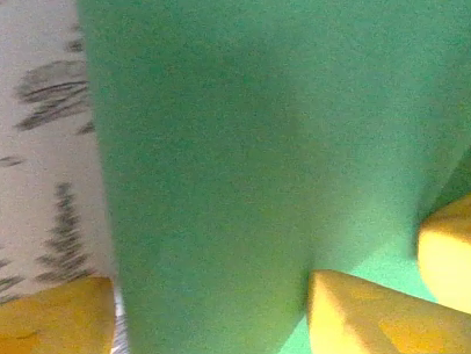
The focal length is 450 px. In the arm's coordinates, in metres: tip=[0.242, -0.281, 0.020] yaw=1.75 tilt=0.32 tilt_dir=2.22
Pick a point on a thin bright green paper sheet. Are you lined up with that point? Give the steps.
Thin bright green paper sheet: at (291, 11)
Where the gripper would land: (209, 294)
Gap right in the image ≈ 0.015 m
Gap up in the image ≈ 0.057 m
Image right, in the arm's axes = (cos(yaw), sin(yaw)) = (cos(1.75), sin(1.75)) = (-0.178, 0.984)
Image up, in the arm's axes = (-sin(yaw), cos(yaw)) = (-0.984, -0.178)
Move = gap right × image right + gap up × image up = 0.015 × (-0.178, 0.984) + 0.057 × (-0.984, -0.178) = (-0.059, 0.005) m
Goal = tip + move = (0.242, -0.281) + (-0.059, 0.005) = (0.183, -0.276) m
Distance to move = √((-0.059)² + 0.005²) = 0.059 m
Lined up (within 0.02 m)? 0.059 ≥ 0.02, so no
